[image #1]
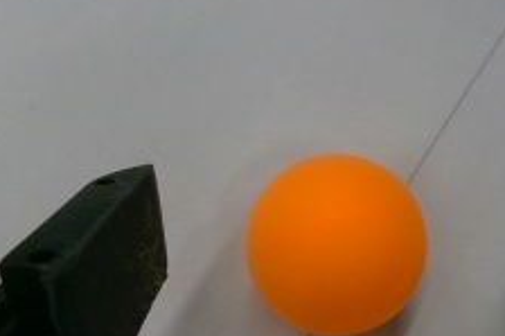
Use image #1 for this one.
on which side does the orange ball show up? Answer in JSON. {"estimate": "right"}
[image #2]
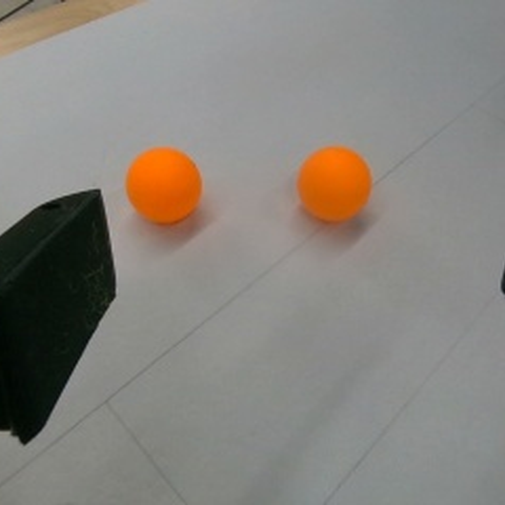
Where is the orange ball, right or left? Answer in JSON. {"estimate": "left"}
